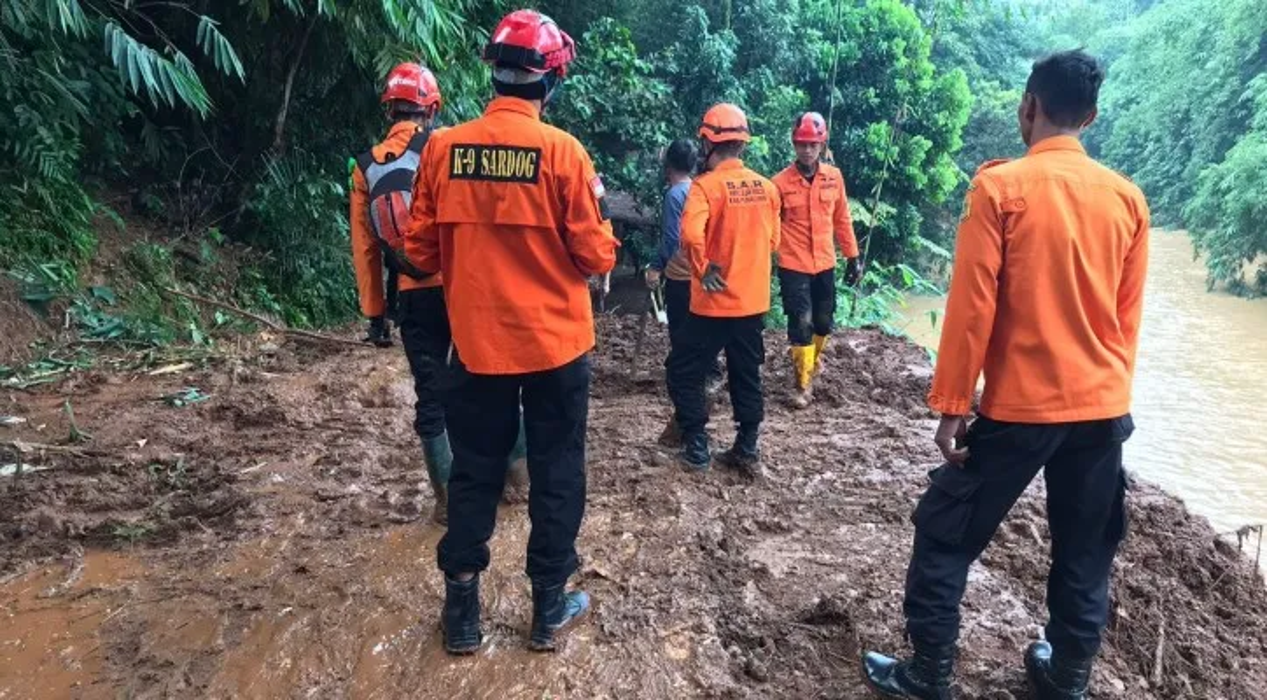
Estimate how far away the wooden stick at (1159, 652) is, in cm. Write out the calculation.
Edges: (1165, 618), (1155, 685)
True size ≈ 22.9 cm
Size in the image = √((1165 - 1155)² + (685 - 618)²) = 68 px
Focal length ≈ 800 px
Depth = focal length × true size / size in the image = 800 × 22.9 / 68 = 269.4 cm
